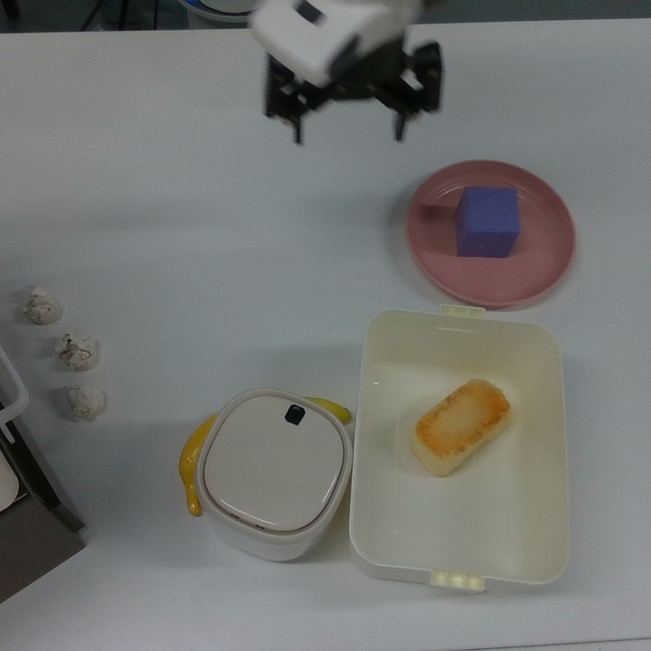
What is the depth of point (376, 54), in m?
0.596
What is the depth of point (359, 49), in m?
0.564
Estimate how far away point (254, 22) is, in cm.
55.4
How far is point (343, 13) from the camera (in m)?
0.538
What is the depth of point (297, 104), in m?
0.691
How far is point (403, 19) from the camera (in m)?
0.564
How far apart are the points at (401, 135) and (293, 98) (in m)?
0.107
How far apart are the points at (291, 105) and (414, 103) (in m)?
0.107
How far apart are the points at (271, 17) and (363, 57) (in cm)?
8.2
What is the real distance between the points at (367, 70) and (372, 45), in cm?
2.6
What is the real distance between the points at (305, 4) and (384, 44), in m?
0.075
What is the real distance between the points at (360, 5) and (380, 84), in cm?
12.7
